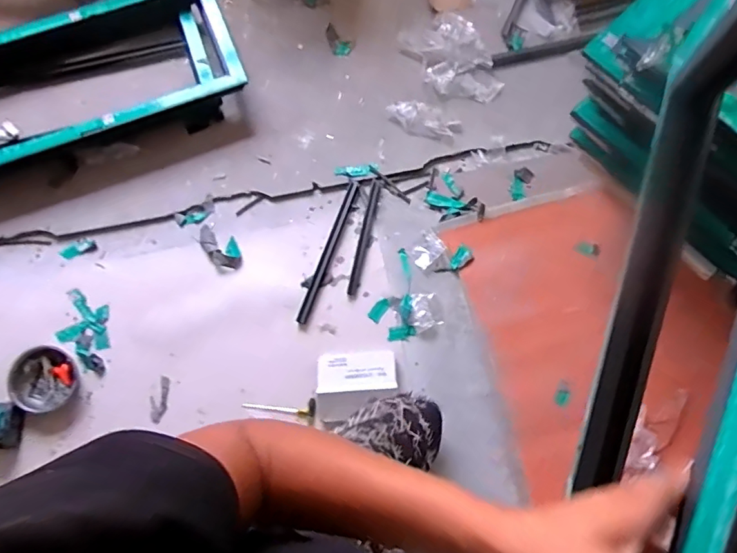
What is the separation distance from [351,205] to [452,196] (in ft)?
1.09

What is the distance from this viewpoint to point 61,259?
1679 millimetres

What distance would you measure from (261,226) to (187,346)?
0.43 m

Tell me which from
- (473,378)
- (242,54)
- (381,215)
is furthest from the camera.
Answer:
(242,54)

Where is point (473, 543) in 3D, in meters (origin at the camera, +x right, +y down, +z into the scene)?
(0.061, 0.155, 0.290)

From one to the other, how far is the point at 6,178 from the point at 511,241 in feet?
5.27

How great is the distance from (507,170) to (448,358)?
26.13 inches

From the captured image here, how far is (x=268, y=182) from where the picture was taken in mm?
1700

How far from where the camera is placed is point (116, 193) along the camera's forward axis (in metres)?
1.72

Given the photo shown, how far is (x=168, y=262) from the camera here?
165.4cm

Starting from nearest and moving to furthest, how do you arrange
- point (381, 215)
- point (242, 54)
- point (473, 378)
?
point (473, 378)
point (381, 215)
point (242, 54)

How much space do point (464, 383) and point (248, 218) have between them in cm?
85.4

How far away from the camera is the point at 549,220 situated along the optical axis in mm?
1596

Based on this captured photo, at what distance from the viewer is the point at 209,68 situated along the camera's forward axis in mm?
1816

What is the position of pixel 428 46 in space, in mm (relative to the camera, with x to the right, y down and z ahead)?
(219, -827, 1801)

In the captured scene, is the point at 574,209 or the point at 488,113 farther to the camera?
the point at 488,113

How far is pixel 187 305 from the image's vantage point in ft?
5.27

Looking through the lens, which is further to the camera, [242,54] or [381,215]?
[242,54]

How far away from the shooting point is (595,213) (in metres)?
1.53

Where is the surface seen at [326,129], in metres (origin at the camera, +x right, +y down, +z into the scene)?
(-0.135, -0.492, 1.709)

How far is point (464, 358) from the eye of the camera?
1502 mm

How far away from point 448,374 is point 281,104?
41.75 inches

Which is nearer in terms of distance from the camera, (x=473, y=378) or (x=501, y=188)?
(x=473, y=378)
